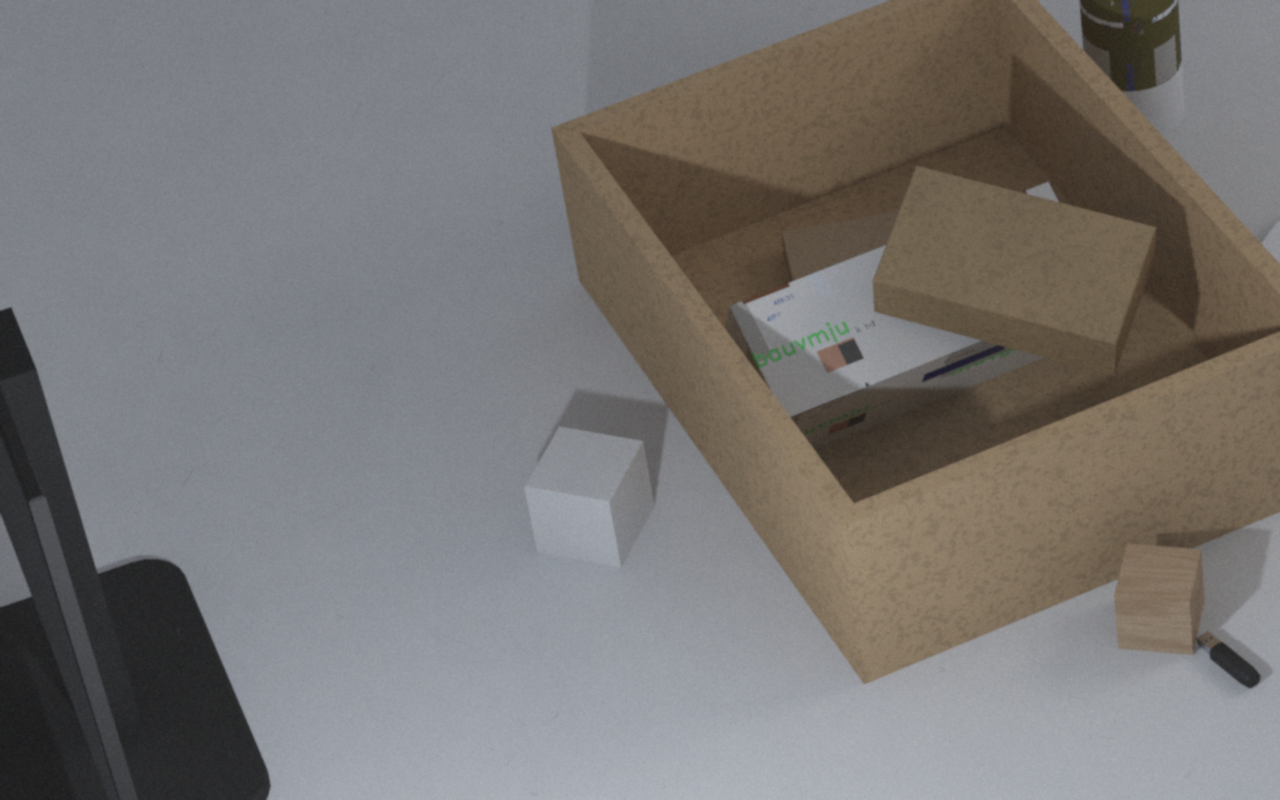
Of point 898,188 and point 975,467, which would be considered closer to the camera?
point 975,467

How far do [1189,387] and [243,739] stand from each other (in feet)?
1.810

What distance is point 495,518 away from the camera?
2.487 metres

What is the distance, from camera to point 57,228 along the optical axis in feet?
8.995

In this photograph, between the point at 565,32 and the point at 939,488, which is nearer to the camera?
the point at 939,488

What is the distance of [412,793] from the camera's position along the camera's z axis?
2.334 metres

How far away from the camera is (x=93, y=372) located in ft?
8.633

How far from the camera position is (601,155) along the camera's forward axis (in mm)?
2569

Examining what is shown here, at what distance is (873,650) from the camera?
7.668ft

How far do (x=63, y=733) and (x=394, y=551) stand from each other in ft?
0.730

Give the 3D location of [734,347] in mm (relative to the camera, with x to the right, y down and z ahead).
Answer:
(52, -29, 2389)

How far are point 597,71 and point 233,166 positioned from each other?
24.3 centimetres

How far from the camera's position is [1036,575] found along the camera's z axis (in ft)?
7.729

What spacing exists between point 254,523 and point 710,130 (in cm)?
36.5

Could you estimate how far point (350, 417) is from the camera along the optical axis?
2570mm

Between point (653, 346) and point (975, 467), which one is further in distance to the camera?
point (653, 346)

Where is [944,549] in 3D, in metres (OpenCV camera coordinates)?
(0.164, 0.080, 2.313)

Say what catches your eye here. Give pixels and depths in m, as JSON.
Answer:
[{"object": "plug", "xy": [1229, 660], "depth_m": 2.315}, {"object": "box", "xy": [1014, 270], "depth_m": 2.411}]
